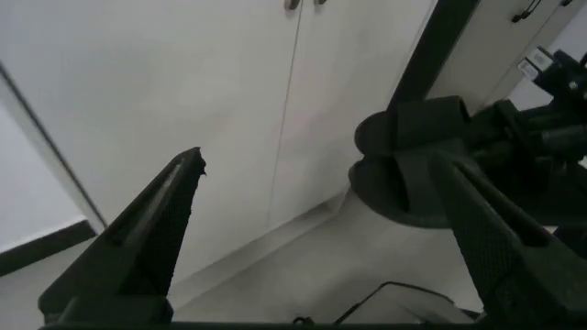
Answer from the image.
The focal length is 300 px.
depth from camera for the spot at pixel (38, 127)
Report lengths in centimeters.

17.0 cm.

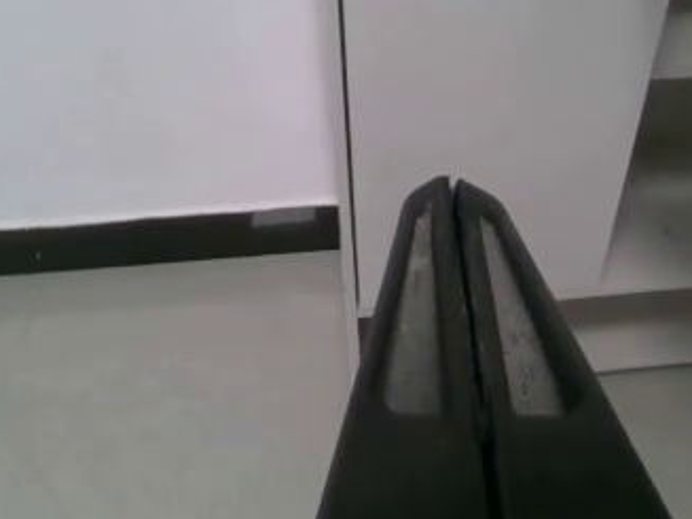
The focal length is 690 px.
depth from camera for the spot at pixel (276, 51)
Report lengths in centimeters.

66.7 cm.

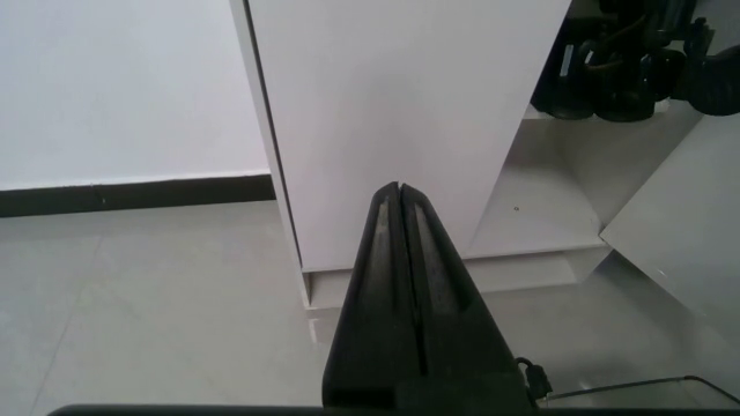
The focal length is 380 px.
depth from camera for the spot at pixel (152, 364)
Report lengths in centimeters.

50.3 cm.

